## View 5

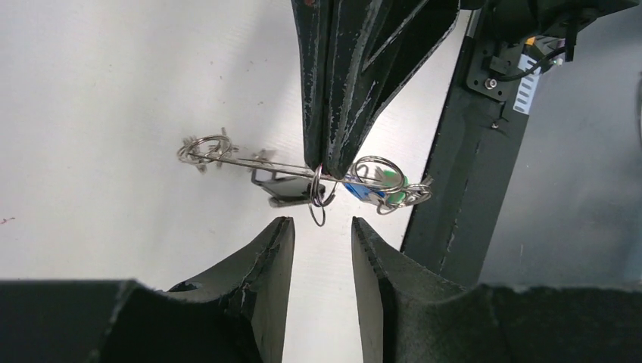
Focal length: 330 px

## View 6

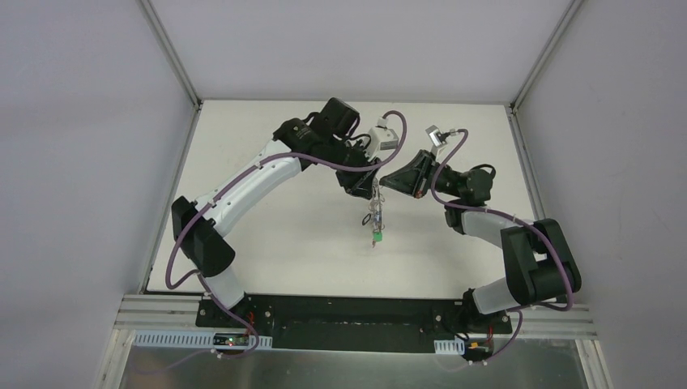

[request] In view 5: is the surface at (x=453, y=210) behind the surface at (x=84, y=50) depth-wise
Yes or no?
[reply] yes
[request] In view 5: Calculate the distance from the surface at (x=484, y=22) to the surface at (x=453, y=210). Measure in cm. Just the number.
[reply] 23.9
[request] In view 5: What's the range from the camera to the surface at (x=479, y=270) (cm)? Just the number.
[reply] 45.7
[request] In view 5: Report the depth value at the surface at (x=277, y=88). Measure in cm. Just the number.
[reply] 35.4
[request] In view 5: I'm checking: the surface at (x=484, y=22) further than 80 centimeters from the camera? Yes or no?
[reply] no
